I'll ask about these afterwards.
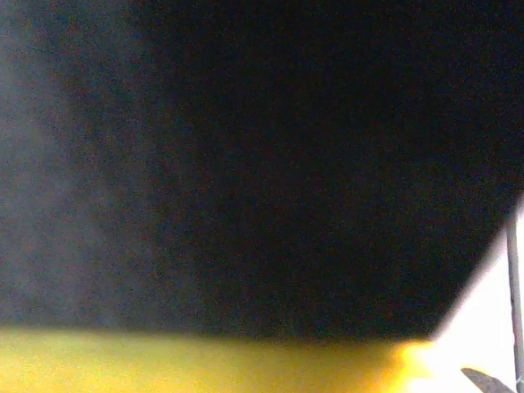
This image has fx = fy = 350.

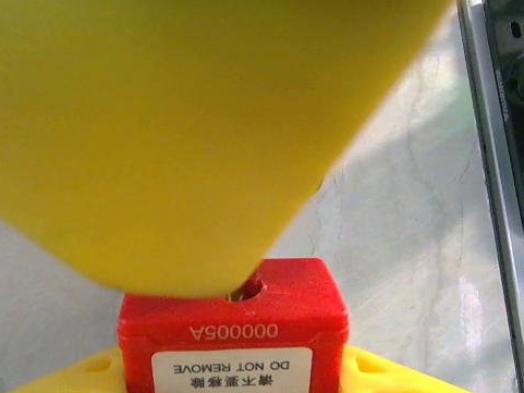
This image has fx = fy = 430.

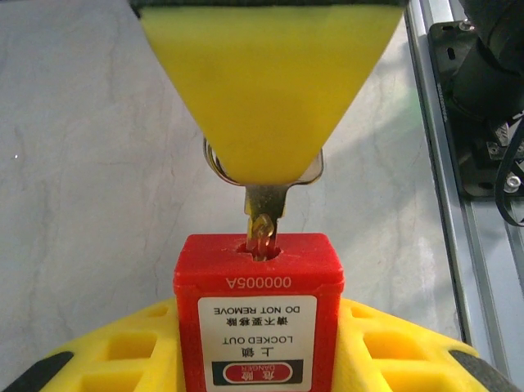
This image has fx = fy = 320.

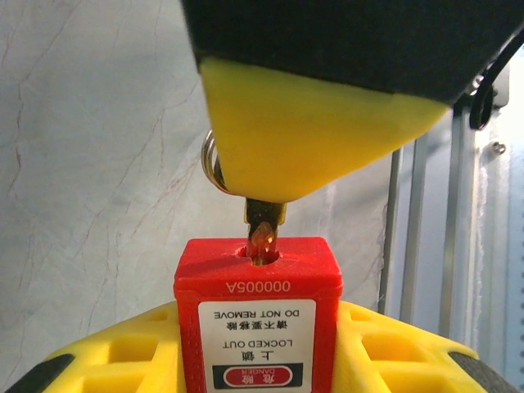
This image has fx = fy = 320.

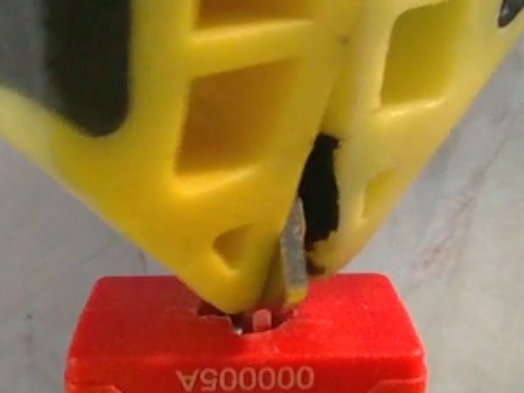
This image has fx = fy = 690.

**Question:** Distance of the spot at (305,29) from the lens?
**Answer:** 51 mm.

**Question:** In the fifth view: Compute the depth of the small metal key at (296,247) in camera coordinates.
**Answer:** 68 mm.

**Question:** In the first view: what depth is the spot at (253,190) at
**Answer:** 35 mm.

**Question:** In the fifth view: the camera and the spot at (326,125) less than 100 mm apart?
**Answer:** Yep.

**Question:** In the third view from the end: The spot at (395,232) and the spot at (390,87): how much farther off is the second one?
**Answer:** 57 mm.

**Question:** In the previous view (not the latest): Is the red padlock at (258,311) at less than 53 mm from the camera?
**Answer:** Nope.

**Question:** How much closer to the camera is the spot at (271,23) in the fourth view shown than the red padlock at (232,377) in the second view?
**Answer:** 35 mm.

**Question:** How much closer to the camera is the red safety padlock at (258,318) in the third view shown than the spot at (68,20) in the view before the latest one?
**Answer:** 134 mm.

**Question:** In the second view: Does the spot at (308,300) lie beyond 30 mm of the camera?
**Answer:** Yep.

